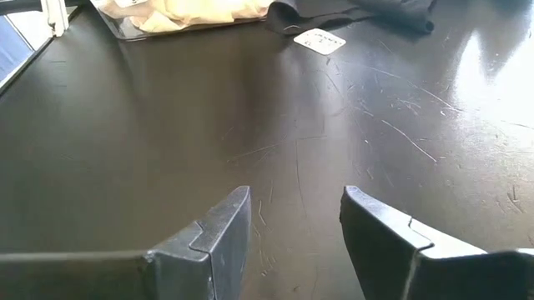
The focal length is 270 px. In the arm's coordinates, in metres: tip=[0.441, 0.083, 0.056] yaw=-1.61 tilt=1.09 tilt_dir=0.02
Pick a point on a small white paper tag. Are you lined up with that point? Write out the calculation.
Small white paper tag: at (315, 38)
Going straight down, the gripper lands at: (301, 253)
Error right in the picture ≈ 0.033 m
Error up in the picture ≈ 0.235 m
Picture right, in the arm's axes = (cos(yaw), sin(yaw)) = (cos(-1.61), sin(-1.61)) = (-0.039, -0.999)
Picture up, in the arm's axes = (-sin(yaw), cos(yaw)) = (0.999, -0.039)
Move = error right × picture right + error up × picture up = 0.033 × (-0.039, -0.999) + 0.235 × (0.999, -0.039) = (0.233, -0.042) m
New position = tip + move = (0.441, 0.083) + (0.233, -0.042) = (0.674, 0.041) m
Distance to move = √(0.233² + (-0.042)²) = 0.237 m
Lined up (within 0.02 m)? 0.237 ≥ 0.02, so no
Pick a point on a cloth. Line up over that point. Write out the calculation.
Cloth: at (295, 16)
Going straight down, the gripper lands at: (301, 253)
Error right in the picture ≈ 0.014 m (measured parallel to the ground, though from here the point appears left of the landing spot)
Error up in the picture ≈ 0.267 m
Picture right, in the arm's axes = (cos(yaw), sin(yaw)) = (cos(-1.61), sin(-1.61)) = (-0.039, -0.999)
Picture up, in the arm's axes = (-sin(yaw), cos(yaw)) = (0.999, -0.039)
Move = error right × picture right + error up × picture up = 0.014 × (-0.039, -0.999) + 0.267 × (0.999, -0.039) = (0.266, -0.024) m
New position = tip + move = (0.441, 0.083) + (0.266, -0.024) = (0.707, 0.059) m
Distance to move = √(0.266² + (-0.024)²) = 0.267 m
Lined up already (within 0.02 m)? 0.267 ≥ 0.02, so no
